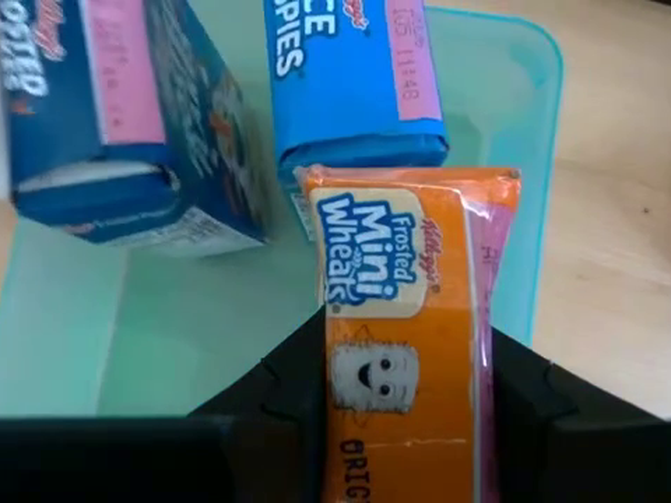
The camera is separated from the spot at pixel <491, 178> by 79 mm.
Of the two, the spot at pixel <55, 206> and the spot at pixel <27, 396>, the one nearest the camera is the spot at pixel <55, 206>.
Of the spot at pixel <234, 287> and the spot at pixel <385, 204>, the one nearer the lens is the spot at pixel <385, 204>.
